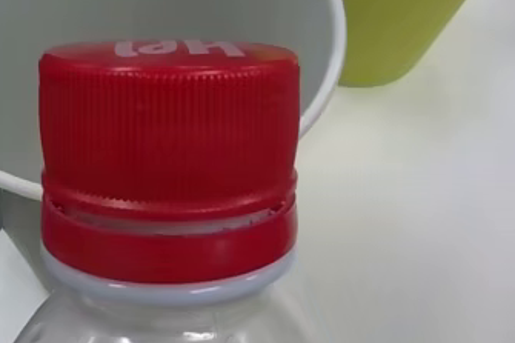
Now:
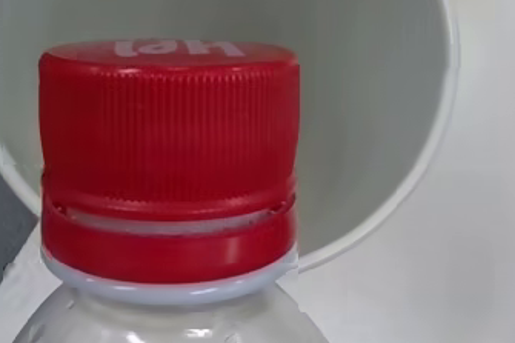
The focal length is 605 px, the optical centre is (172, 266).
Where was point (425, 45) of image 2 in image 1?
[319, 42]
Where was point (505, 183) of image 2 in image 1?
[452, 275]
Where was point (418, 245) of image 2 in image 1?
[360, 324]
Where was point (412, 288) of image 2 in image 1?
out of view
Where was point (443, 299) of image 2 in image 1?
out of view
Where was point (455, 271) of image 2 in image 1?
out of view
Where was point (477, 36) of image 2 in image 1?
[424, 142]
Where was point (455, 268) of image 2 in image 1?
out of view
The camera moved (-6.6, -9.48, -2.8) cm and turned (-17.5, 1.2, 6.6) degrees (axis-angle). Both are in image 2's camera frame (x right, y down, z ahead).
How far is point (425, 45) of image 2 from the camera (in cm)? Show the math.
In image 1: (319, 42)
Lens distortion: small
Corrected for the turn = (319, 42) rotated by (17.5, -1.2, -6.6) degrees = (289, -221)
Parallax in y = -221 − 45 = -266 px
Pixels from centre = -221 − 266 = -487 px
Depth = (focal length × move down − pixels from centre × move ahead) / parallax = (605 × (-9.48) − (-487) × (-2.8)) / (-266) = (-5735.4 − 1363.6) / (-266) = -7099 / (-266) = 26.7 cm
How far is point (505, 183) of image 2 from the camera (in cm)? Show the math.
In image 1: (452, 275)
Lens distortion: small
Corrected for the turn = (452, 275) rotated by (17.5, -1.2, -6.6) degrees = (439, 53)
Parallax in y = 53 − 183 = -130 px
Pixels from centre = 53 − 266 = -213 px
Depth = (focal length × move down − pixels from centre × move ahead) / parallax = (605 × (-9.48) − (-213) × (-2.8)) / (-130) = (-5735.4 − 596.4) / (-130) = -6331.8 / (-130) = 48.7 cm
